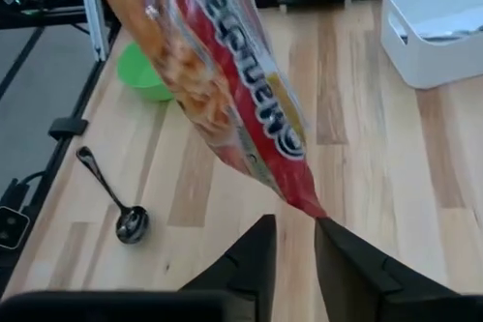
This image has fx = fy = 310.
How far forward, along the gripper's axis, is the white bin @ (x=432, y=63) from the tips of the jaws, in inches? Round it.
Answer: 12
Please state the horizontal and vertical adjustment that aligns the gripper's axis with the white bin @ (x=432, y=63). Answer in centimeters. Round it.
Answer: 19 right / 5 up
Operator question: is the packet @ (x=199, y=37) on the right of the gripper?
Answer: No
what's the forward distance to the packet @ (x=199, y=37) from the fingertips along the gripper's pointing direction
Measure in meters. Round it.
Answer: 0.01
